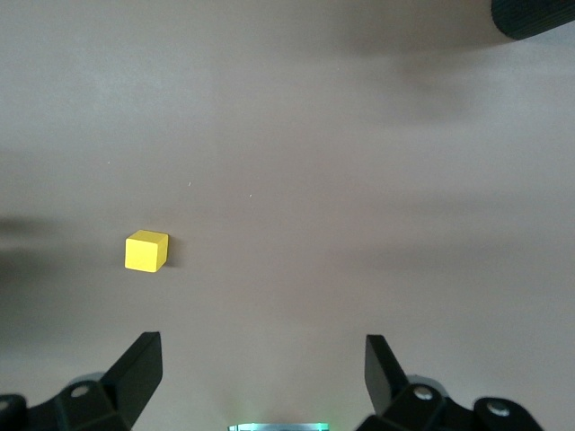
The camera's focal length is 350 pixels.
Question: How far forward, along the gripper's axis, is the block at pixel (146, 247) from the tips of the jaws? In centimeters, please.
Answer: 36.6 centimeters

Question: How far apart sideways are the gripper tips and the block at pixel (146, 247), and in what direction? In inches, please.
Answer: Left by 8.0 inches

